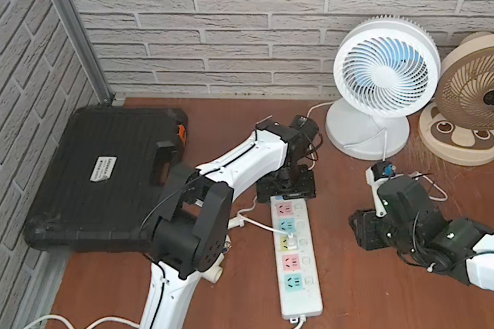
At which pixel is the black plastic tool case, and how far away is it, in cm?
(109, 170), 98.2 cm
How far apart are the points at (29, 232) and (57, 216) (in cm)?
6.0
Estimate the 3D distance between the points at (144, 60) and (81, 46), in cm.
15.2
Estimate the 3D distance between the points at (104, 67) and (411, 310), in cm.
96.9
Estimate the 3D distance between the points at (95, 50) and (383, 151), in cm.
78.0
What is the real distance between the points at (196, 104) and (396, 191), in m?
0.73
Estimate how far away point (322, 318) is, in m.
0.85
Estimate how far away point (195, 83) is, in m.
1.21
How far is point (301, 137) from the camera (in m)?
0.79
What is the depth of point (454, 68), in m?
0.92
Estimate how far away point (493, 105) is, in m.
0.96
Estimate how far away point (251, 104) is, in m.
1.23
